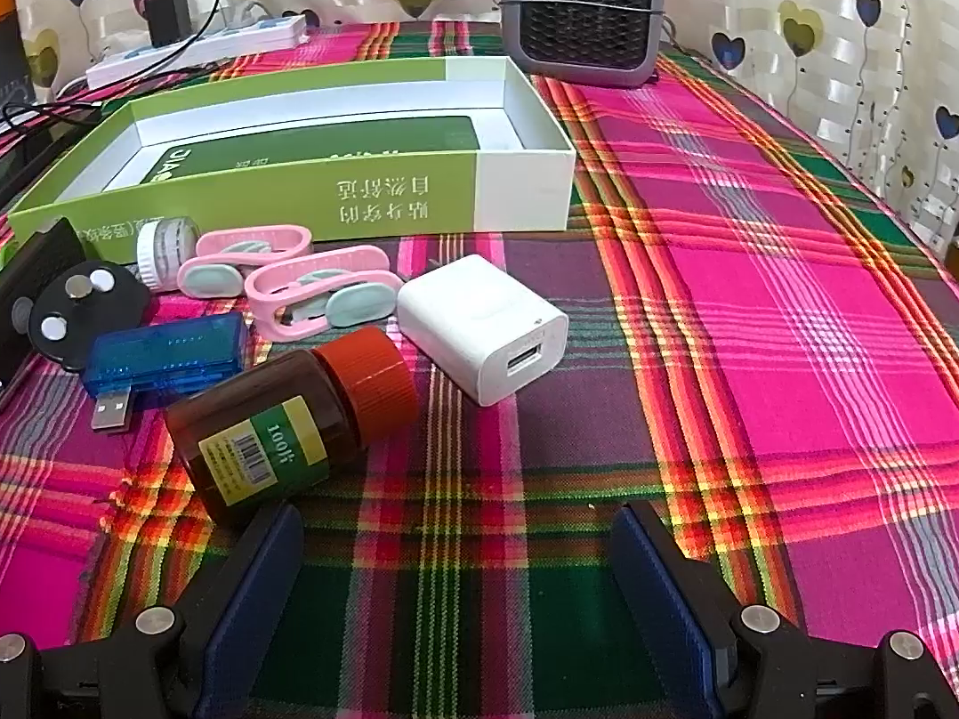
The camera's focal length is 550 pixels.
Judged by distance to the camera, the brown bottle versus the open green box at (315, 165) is closer.
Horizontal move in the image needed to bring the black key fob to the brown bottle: right.
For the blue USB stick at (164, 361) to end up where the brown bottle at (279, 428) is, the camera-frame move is 2 inches right, 1 inch down and 1 inch back.
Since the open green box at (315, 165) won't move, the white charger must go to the left in the image to meet it.
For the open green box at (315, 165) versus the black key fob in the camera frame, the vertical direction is up.
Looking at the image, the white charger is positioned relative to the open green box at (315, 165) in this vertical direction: down.
